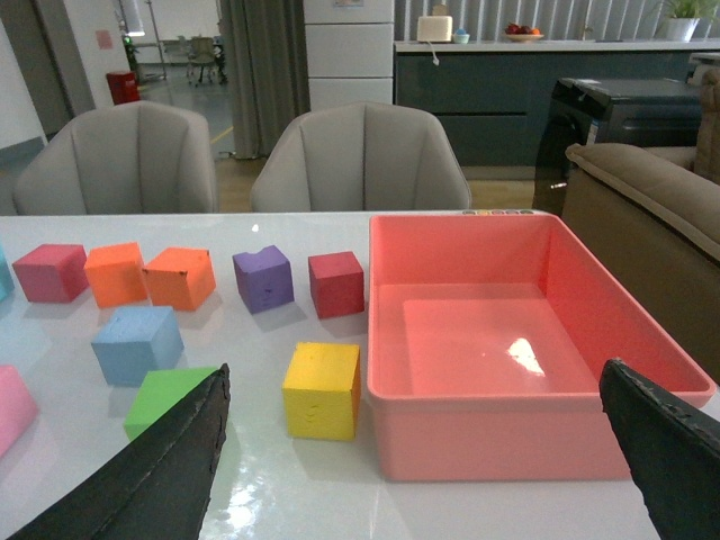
The camera sees point x=637, y=440 at a depth of 8.7 cm.
The camera sees point x=54, y=302 at a depth of 61.0 cm.
The camera sees point x=299, y=288 at a depth of 63.6 cm.
The camera sees point x=372, y=521 at a depth of 34.4 cm.
The camera sees point x=208, y=412 at a depth of 8.8 cm.
The camera sees point x=500, y=518 at a depth of 34.4 cm.
By my estimate, point x=453, y=416 is 32.3 cm from the camera.
